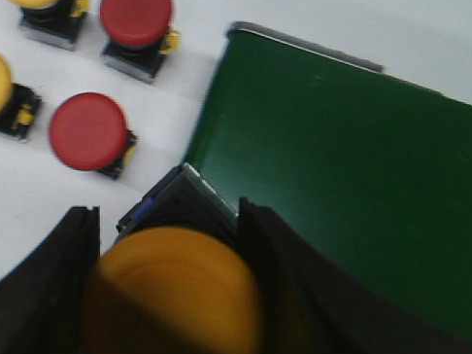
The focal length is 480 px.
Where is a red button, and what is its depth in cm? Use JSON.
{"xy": [137, 4], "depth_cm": 24.1}
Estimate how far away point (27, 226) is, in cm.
29.2
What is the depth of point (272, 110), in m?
0.238
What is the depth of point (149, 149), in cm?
30.2
